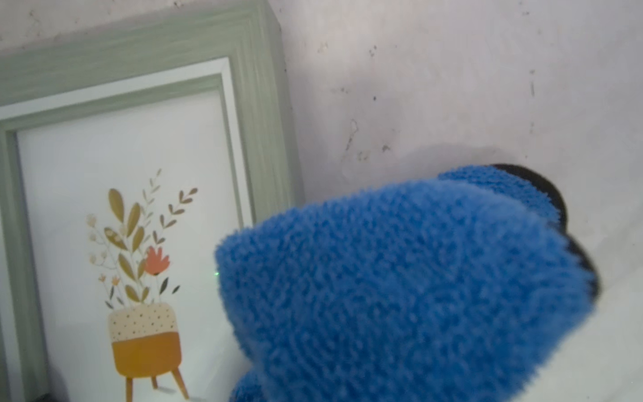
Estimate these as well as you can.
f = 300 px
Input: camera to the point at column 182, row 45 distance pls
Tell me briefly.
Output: Around 12.4 cm.
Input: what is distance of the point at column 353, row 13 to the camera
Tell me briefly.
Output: I'd estimate 12.3 cm.
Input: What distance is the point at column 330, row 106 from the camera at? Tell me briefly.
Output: About 12.6 cm from the camera.
